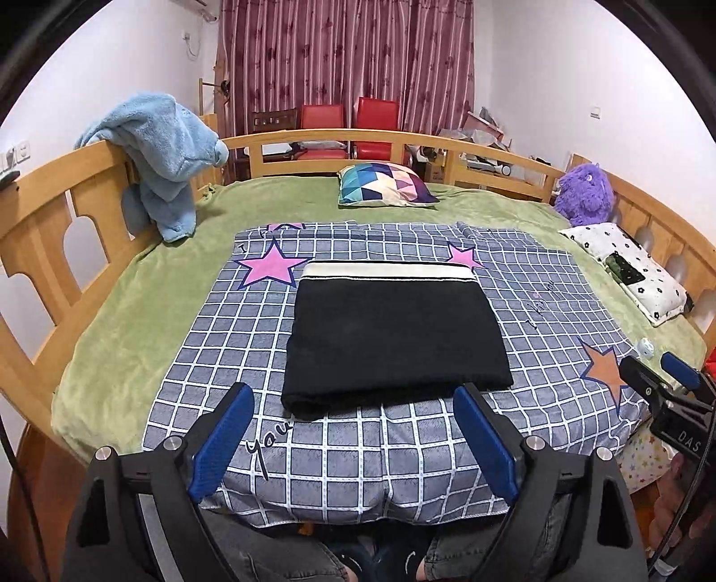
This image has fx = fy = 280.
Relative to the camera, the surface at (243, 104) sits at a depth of 1.828 meters.
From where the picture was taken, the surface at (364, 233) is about 0.679 meters away.
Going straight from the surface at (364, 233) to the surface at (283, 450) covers 0.542 meters.
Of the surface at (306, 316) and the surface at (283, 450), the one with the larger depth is the surface at (306, 316).
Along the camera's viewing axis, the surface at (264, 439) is 0.303 meters out.
